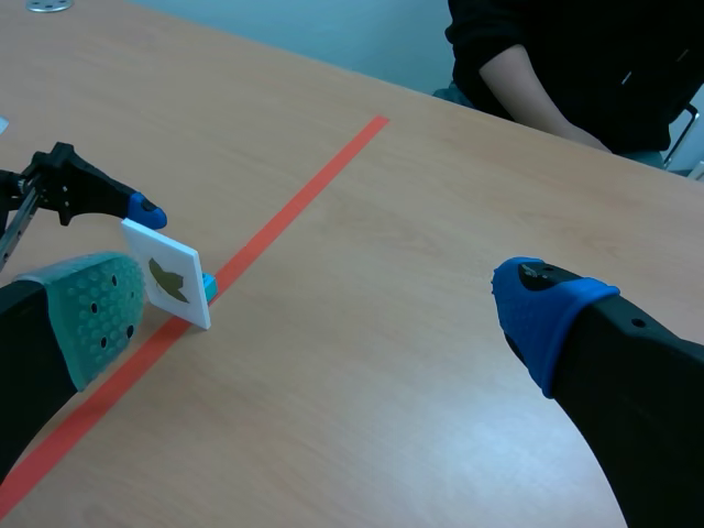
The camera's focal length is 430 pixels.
Question: Let me know how far beyond the point at x=558, y=122 the point at x=383, y=57 sits along the viewing direction. A rough figure will do.
Answer: 32 centimetres

Question: Looking at this photo, is the point at x=384, y=180 or the point at x=348, y=251 farther from where the picture was taken?
Answer: the point at x=384, y=180

Question: Given the point at x=270, y=118 and the point at x=278, y=494, return the one closer to the camera.
Answer: the point at x=278, y=494

Question: How far from the camera would you say the point at x=542, y=186 is? A rough figure will do.
Answer: 51 centimetres

Question: Give the 3D distance separating the point at x=558, y=122 and the point at x=270, y=118. A rough figure will do.
Answer: 50 centimetres

